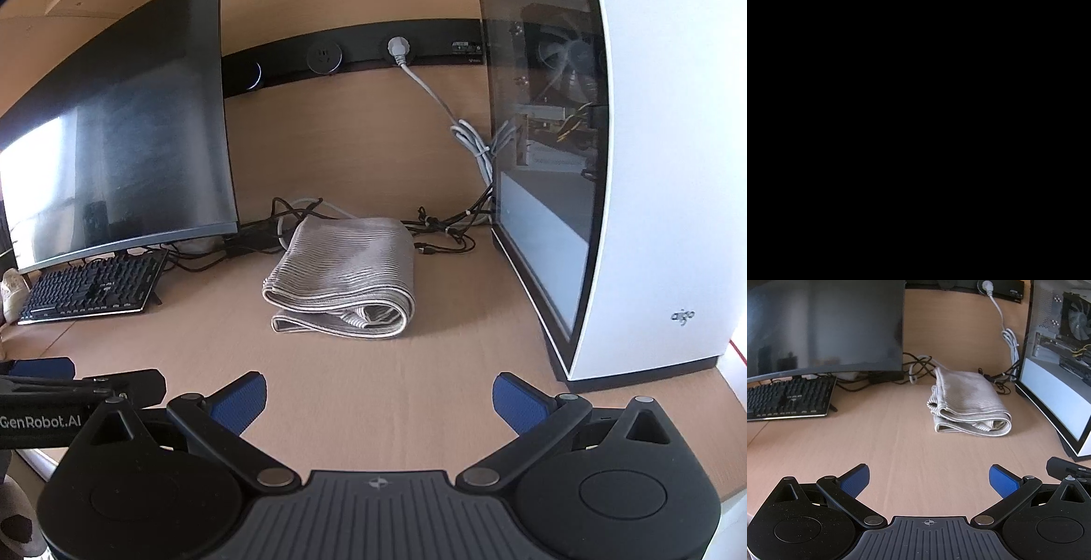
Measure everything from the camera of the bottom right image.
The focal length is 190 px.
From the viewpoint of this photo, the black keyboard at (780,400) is 388 mm away.
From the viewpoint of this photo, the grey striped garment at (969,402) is 366 mm away.
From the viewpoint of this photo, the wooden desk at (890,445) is 331 mm away.
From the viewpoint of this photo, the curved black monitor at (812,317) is 344 mm away.
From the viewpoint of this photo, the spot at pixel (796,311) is 330 mm away.
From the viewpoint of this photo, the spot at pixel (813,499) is 85 mm away.
